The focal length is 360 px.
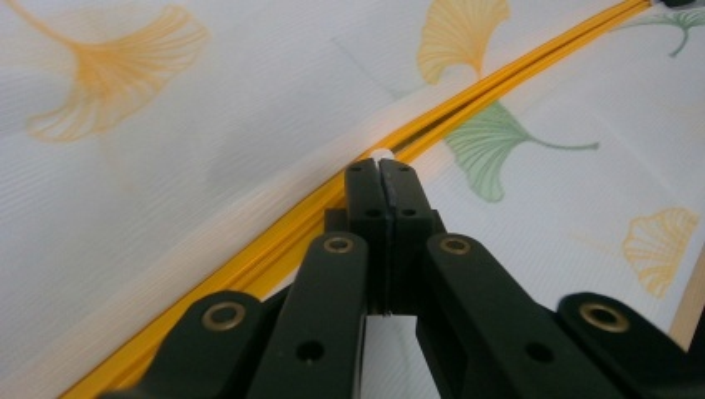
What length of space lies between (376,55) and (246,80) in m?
0.053

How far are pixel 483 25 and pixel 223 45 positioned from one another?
0.116m

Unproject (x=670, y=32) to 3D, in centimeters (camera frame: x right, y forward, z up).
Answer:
(19.2, 21.7, 10.1)

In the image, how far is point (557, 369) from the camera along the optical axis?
0.041 metres

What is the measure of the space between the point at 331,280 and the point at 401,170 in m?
0.043

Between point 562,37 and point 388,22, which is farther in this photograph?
point 562,37

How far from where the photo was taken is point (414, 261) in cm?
7.5

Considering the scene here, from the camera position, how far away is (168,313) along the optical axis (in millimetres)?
98

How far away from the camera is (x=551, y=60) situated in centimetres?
17.8

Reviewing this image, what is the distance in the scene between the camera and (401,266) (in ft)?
0.249

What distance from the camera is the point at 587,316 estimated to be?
2.05 inches

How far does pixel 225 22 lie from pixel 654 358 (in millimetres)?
140

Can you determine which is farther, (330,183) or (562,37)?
(562,37)

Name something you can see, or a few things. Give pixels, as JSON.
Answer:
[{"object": "white slider", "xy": [381, 155]}]

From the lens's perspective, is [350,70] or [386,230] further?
[350,70]

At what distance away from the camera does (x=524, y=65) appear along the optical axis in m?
0.171

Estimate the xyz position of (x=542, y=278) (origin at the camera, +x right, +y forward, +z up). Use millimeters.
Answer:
(75, 141, -31)

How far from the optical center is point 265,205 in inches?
4.48
